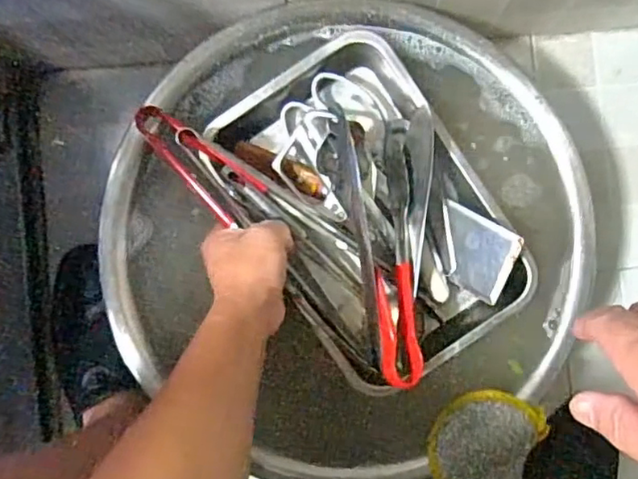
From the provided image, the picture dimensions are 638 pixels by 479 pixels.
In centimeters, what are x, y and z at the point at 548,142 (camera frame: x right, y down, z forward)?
(22.4, -9.5, 56.3)

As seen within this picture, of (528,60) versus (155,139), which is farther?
(528,60)

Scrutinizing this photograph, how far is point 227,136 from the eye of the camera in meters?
0.581

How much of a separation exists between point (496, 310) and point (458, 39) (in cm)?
26.6

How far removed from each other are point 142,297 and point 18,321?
19.9 cm

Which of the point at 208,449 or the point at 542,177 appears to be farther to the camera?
the point at 542,177

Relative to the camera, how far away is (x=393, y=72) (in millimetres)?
565

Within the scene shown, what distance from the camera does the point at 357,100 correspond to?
60.0 centimetres

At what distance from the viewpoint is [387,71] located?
56.8 cm

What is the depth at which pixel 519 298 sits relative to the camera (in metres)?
0.553

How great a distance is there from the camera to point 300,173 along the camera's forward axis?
0.587 meters

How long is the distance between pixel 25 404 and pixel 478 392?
492 millimetres

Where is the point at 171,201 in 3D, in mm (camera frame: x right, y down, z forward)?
(-139, -37, 592)

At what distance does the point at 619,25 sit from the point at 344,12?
360mm

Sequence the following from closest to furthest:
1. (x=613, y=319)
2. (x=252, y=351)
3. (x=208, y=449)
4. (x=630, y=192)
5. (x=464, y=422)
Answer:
1. (x=613, y=319)
2. (x=208, y=449)
3. (x=252, y=351)
4. (x=464, y=422)
5. (x=630, y=192)

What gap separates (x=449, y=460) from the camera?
54.2cm

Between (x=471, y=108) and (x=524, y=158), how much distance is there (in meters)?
0.071

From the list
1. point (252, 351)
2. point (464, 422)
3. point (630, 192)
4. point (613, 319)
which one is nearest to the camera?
point (613, 319)

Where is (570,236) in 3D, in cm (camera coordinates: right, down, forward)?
(24.5, -0.3, 55.9)

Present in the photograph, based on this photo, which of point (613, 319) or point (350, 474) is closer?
point (613, 319)

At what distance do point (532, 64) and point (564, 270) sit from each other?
0.950ft

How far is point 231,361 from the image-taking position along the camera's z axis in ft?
1.412

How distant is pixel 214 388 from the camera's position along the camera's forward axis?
40.5cm
